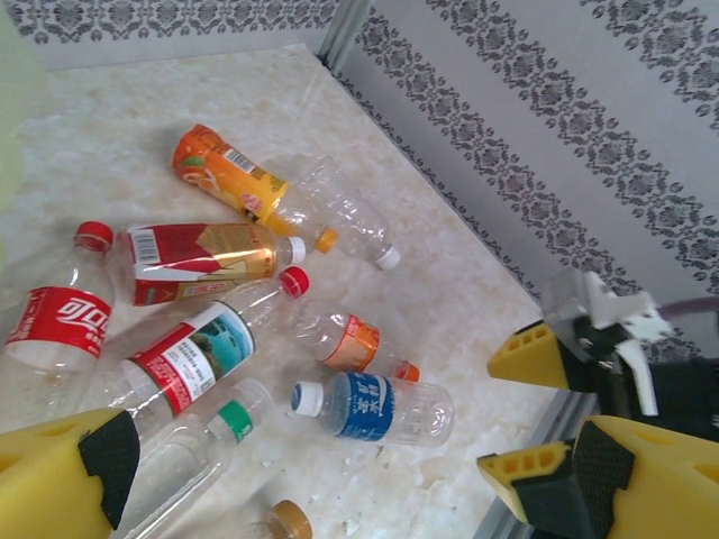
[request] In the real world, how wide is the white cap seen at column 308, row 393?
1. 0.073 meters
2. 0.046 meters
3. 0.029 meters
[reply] 3.
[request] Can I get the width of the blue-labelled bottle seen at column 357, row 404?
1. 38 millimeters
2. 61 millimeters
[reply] 2.
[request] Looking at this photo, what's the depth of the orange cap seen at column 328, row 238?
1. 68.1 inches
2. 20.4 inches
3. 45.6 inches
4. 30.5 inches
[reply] 2.
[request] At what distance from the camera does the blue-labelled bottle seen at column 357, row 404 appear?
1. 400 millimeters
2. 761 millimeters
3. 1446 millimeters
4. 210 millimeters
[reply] 1.
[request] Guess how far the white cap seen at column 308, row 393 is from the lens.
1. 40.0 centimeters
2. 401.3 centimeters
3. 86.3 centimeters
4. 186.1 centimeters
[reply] 1.
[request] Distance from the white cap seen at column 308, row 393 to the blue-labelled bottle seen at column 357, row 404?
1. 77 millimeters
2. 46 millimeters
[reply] 2.
